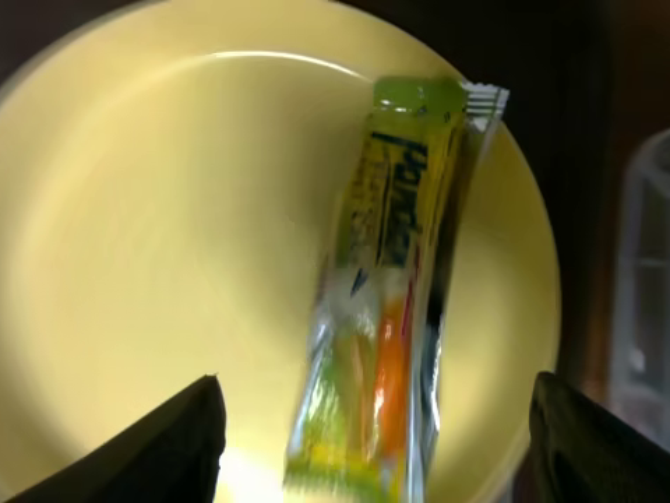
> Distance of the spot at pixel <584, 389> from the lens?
15.7 centimetres
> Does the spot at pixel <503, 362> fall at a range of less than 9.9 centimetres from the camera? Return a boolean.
False
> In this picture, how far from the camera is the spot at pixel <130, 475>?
6.8 centimetres
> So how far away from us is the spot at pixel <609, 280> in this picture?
15.7 centimetres
